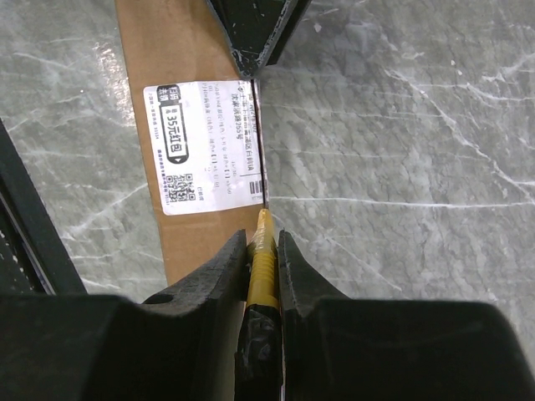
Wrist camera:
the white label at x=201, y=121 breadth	6.2 centimetres.
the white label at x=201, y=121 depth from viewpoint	19.3 centimetres.
